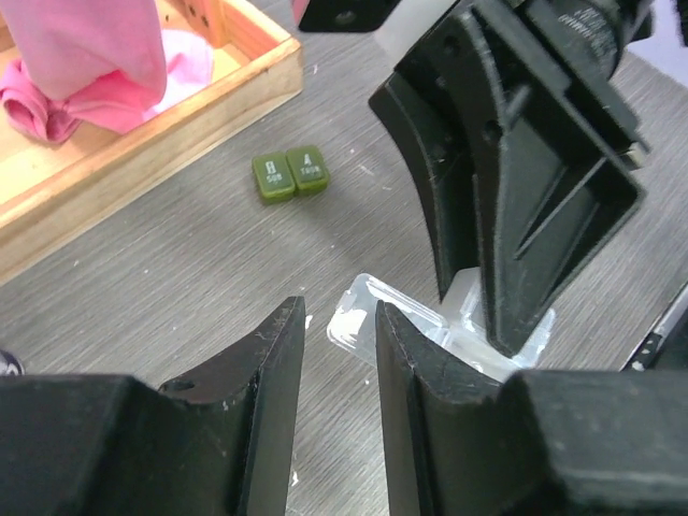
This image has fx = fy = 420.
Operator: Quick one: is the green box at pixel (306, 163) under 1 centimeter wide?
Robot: No.
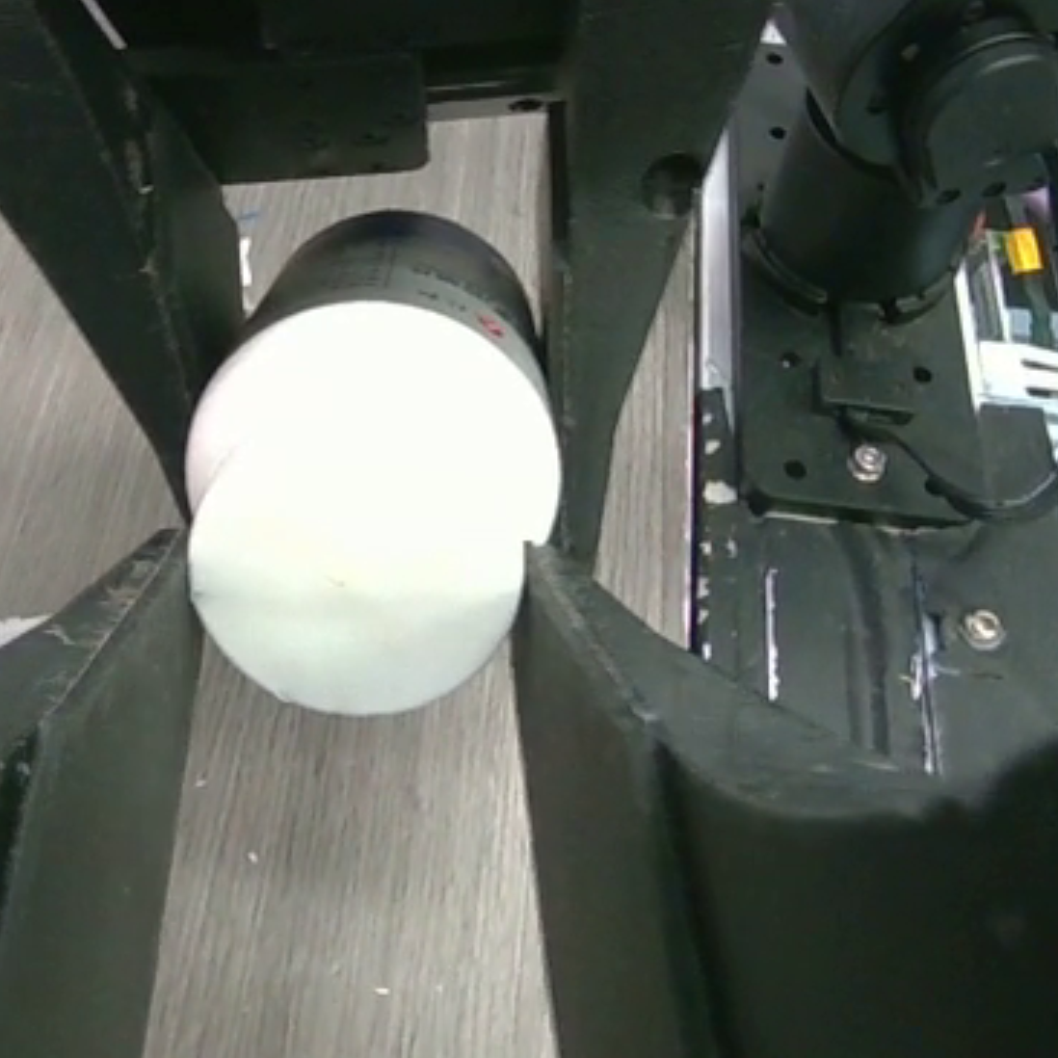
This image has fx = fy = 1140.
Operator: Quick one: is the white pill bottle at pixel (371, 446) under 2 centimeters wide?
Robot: No.
